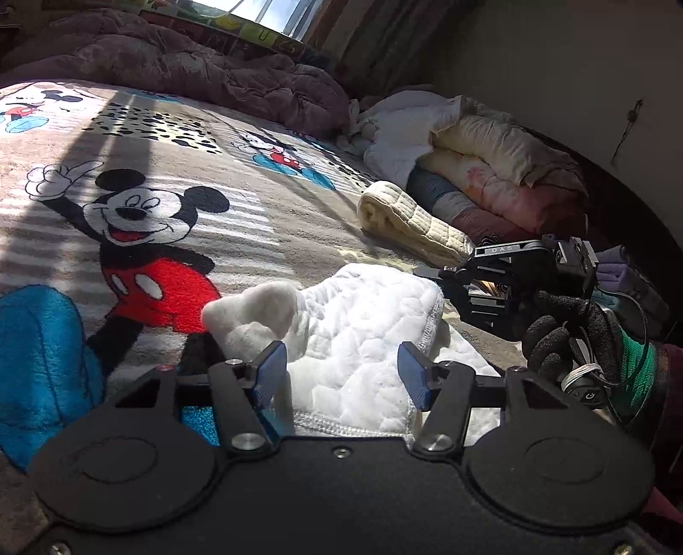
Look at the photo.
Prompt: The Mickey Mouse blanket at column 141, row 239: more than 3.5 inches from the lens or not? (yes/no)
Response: yes

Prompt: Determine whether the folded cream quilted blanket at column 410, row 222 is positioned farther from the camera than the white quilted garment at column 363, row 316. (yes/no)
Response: yes

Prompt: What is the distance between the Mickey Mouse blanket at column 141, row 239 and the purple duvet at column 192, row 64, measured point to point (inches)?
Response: 44 inches

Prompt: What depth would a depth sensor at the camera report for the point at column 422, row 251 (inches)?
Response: 20 inches

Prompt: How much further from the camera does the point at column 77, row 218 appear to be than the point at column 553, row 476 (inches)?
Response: 6 inches

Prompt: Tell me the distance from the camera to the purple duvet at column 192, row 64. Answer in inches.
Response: 36 inches

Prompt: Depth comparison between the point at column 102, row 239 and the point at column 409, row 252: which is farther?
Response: the point at column 409, row 252

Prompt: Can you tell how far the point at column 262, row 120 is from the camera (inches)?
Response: 42 inches

